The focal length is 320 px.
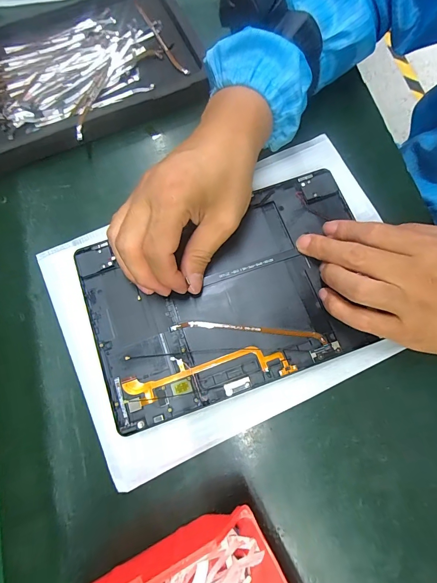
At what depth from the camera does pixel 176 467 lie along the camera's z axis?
22.8 centimetres

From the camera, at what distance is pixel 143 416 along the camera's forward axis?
0.774 feet

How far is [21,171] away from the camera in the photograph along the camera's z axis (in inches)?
11.30

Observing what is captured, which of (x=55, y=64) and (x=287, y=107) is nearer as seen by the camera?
(x=287, y=107)

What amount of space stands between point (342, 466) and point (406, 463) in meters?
0.047

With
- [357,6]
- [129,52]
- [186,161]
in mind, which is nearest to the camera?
[186,161]

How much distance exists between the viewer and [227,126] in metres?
0.233

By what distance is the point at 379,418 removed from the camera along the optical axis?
0.237 m

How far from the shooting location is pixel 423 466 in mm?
229

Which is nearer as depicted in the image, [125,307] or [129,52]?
[125,307]

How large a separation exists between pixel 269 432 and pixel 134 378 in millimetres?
108

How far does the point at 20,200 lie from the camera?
0.283 metres

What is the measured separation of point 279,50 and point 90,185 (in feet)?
0.627

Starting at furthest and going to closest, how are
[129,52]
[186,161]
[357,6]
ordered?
[129,52] → [357,6] → [186,161]

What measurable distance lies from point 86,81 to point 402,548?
17.92 inches

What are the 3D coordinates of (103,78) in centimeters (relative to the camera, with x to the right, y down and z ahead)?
(-10.9, -20.2, 30.1)

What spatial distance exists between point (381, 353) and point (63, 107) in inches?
13.82

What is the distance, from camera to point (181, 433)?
231 millimetres

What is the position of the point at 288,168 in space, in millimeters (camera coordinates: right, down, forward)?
(64, -113, 290)

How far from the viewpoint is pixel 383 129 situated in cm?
30.8

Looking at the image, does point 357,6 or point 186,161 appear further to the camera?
point 357,6

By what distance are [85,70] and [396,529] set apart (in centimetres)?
45.5

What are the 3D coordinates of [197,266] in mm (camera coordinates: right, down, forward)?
(-16, -20, 246)
